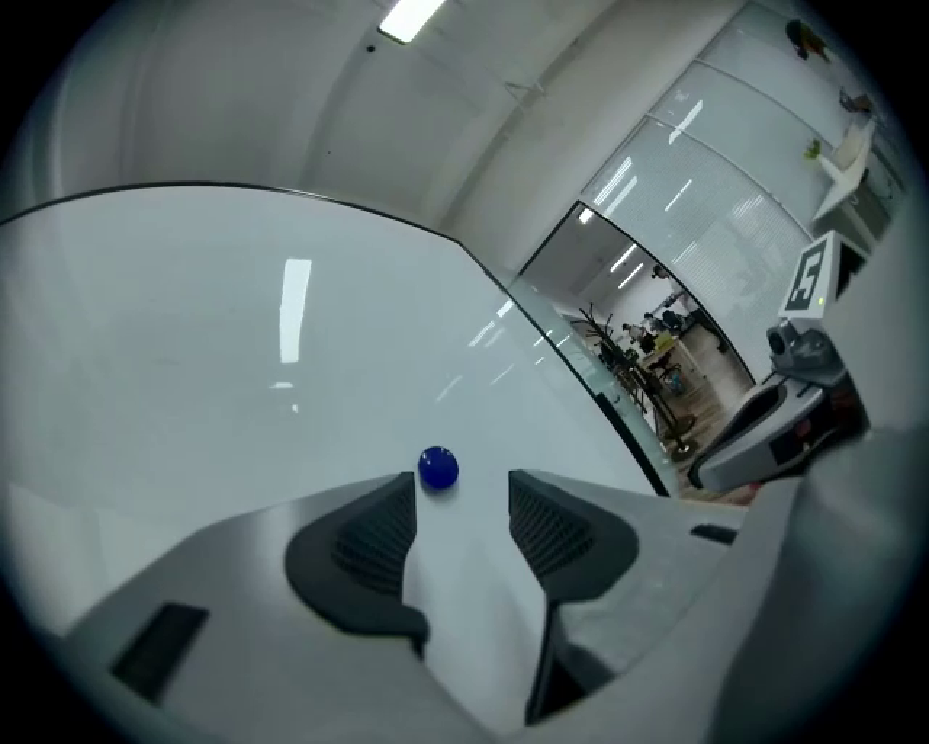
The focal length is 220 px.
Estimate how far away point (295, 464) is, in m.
0.100
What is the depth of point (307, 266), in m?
0.199
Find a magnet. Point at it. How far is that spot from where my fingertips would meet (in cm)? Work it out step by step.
Where the fingertips would meet: pixel (477, 468), depth ≈ 11.0 cm
Magnet: pixel (437, 467), depth ≈ 13.7 cm
Ahead = object depth - fingertip depth = 13.7 - 11.0 = 2.7 cm
Right of the fingertips ≈ -2.4 cm
Down from the fingertips ≈ 1.2 cm
Distance = √(ahead² + right² + down²) = √(2.7² + (-2.4)² + 1.2²) = 3.8 cm
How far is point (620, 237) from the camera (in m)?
2.383
